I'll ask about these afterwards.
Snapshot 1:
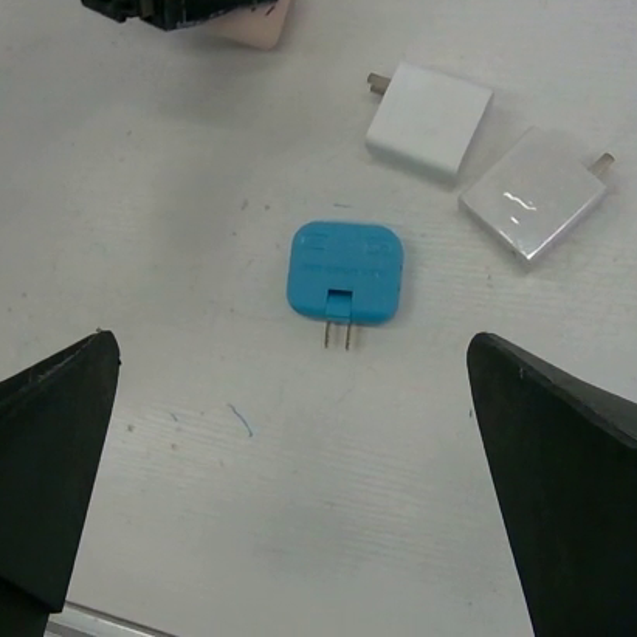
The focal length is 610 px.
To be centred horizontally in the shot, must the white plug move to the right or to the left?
left
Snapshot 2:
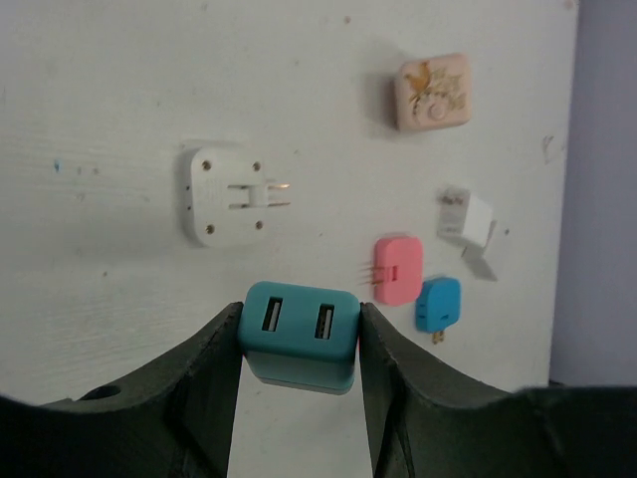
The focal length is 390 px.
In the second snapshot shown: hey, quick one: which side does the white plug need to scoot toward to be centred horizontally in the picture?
left
